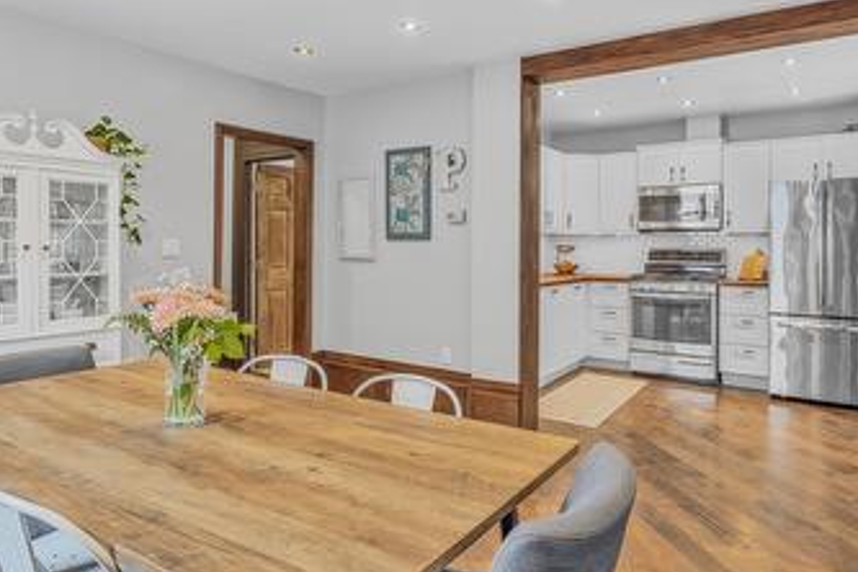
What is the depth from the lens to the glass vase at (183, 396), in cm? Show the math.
Edge pixels: (188, 357), (184, 426)
Actual span across the view ≈ 19.7 cm
Apparent span = √((188 - 184)² + (426 - 357)²) = 69 px
Focal length ≈ 590 px
Depth = focal length · actual span / apparent span = 590 · 19.7 / 69 = 168.4 cm
